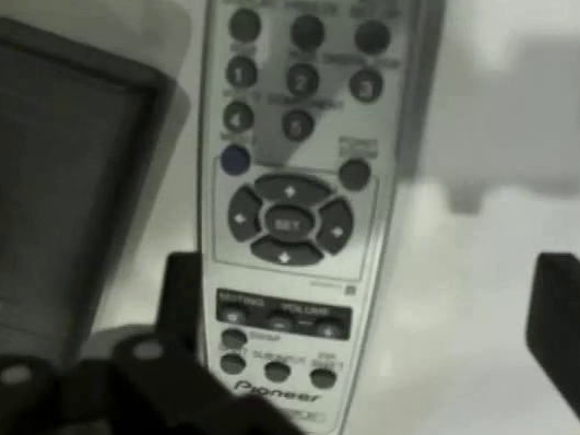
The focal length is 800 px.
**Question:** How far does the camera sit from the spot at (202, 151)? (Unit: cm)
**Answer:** 18.5 centimeters

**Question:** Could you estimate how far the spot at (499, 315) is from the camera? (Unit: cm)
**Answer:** 22.5 centimeters

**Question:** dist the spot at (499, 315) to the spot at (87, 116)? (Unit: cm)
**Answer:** 12.3 centimeters

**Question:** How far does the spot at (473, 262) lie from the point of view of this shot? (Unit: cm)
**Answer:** 22.0 centimeters

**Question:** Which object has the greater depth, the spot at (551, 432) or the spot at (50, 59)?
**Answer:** the spot at (551, 432)

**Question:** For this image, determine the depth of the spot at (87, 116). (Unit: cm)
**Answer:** 19.6 centimeters

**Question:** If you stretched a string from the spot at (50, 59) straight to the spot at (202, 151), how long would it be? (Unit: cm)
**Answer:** 4.5 centimeters

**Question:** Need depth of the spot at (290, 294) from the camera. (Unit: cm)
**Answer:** 19.4 centimeters

